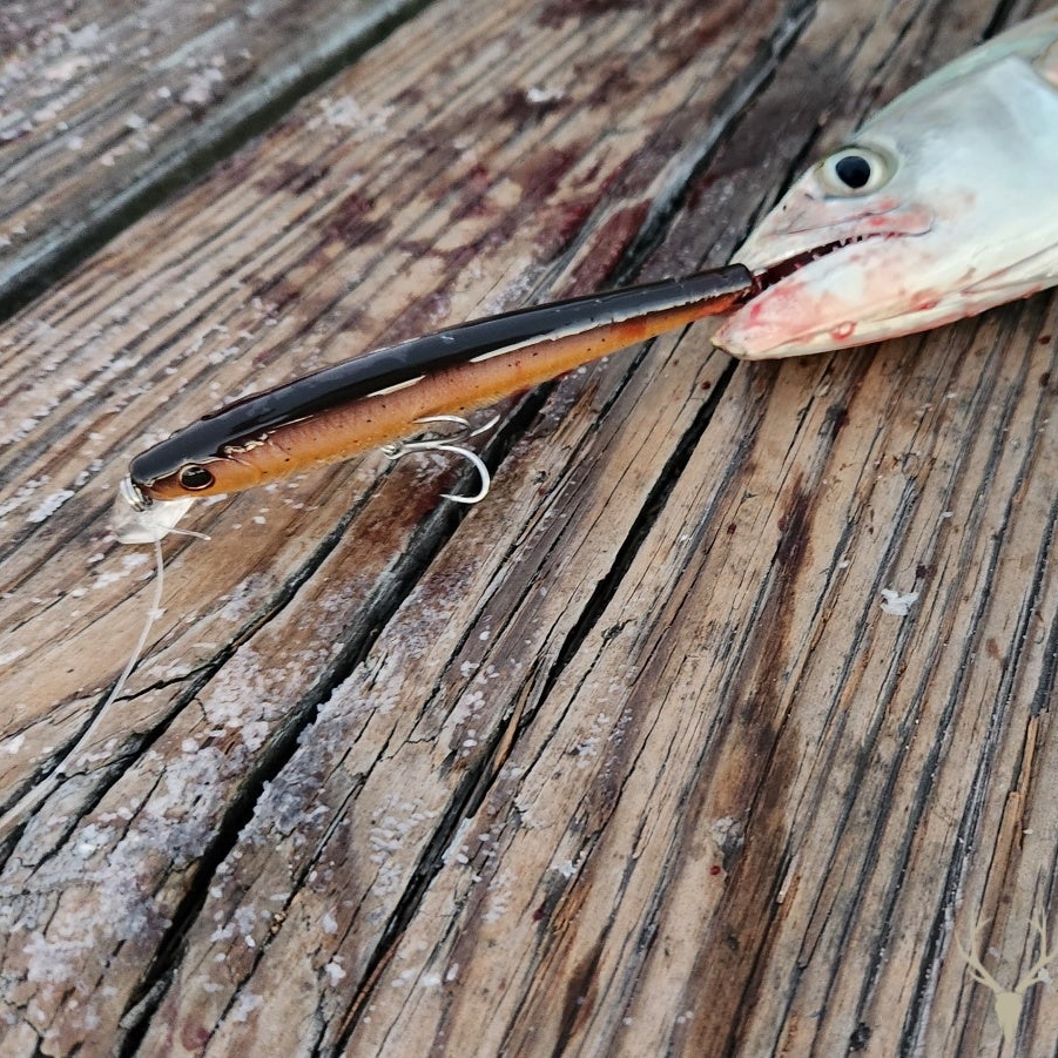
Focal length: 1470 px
Find the distance between the fishing lure near (403, 395) and the camera. Answer in a sentence. The distance from the camera to the fishing lure near (403, 395) is 0.254 meters.
Distance of point (437, 637) from the lens? Answer in a sentence. As far as I can tell, point (437, 637) is 0.255 meters from the camera.
For this image, determine the depth of point (210, 793). Answer in a sentence. As far as I can tell, point (210, 793) is 0.232 meters from the camera.
Estimate the distance between the camera and point (446, 675). Tell me briefly. Looking through the camera, point (446, 675) is about 0.250 meters away.
Depth estimate for point (35, 846), please. Tell me briefly. The camera is separated from point (35, 846) by 0.225 meters.
How far is the fishing lure near (403, 395) located from point (210, 793)? Answer in a sentence. The distance separating the fishing lure near (403, 395) and point (210, 793) is roughly 0.073 meters.
